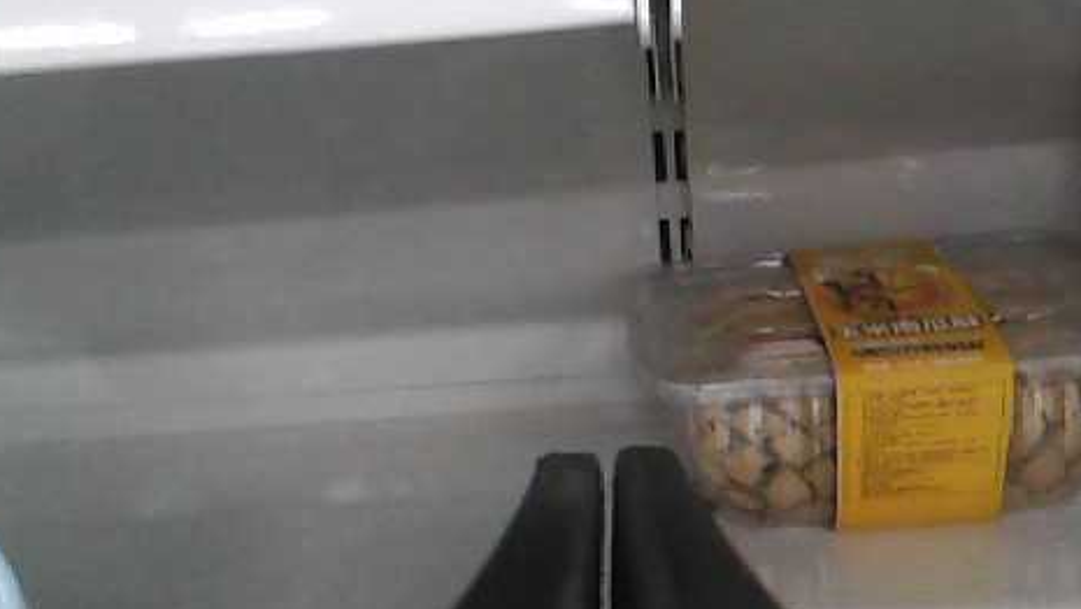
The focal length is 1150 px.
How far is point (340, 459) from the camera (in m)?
0.64
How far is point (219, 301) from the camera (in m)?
0.66
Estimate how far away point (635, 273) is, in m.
0.64
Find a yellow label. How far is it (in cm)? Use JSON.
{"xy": [921, 366], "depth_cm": 48.1}
